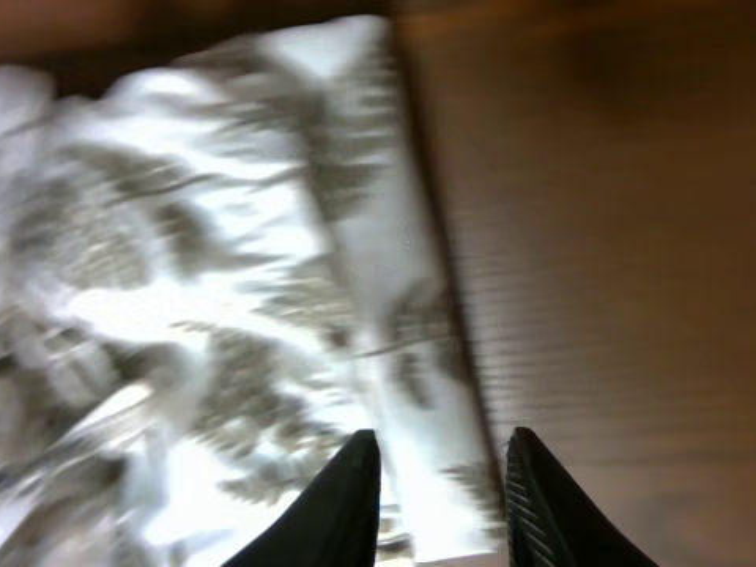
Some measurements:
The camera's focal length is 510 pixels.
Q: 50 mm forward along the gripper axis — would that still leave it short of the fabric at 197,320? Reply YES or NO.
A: YES
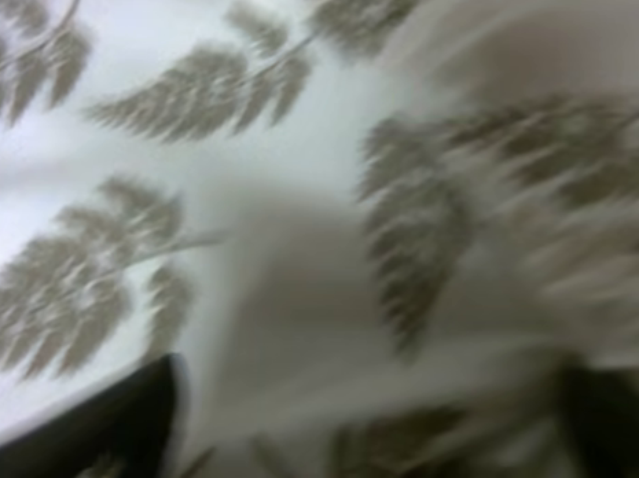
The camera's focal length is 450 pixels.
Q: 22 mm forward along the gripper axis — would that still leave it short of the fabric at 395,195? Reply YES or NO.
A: YES
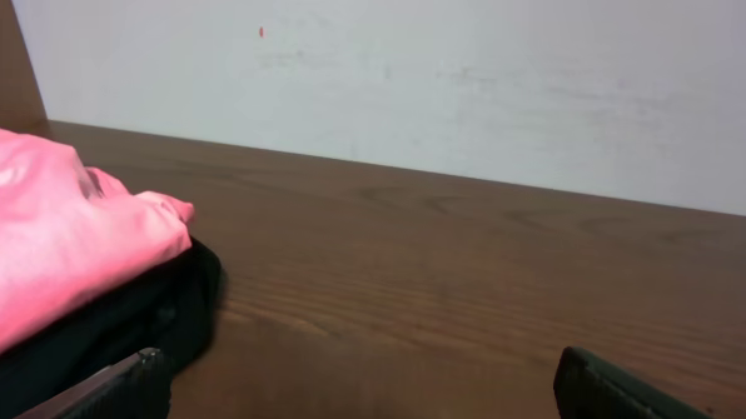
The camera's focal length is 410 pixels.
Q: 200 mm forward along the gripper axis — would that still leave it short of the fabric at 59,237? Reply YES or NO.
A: NO
